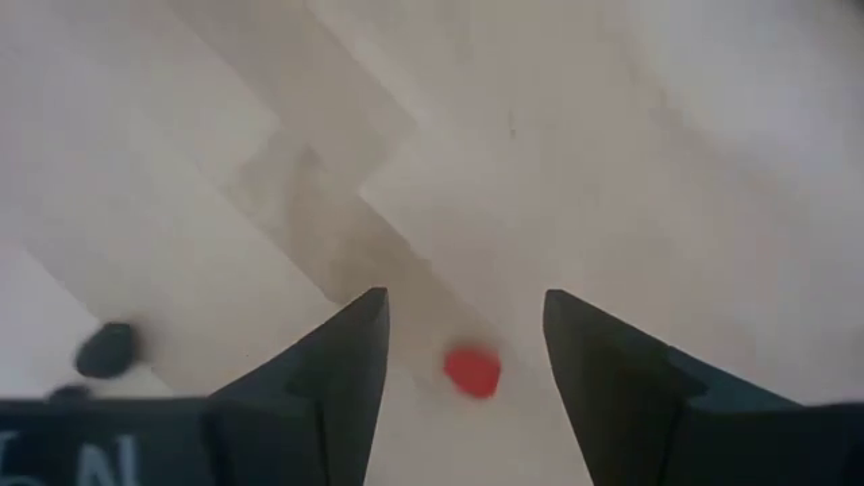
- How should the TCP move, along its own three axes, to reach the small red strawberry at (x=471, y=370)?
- 0.9 centimetres to the right, 7.9 centimetres down and 8.3 centimetres forward
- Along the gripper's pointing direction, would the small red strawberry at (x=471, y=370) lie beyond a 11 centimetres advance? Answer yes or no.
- No
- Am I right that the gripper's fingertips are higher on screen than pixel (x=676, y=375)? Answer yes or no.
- Yes
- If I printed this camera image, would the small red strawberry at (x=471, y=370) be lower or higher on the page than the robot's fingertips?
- Lower
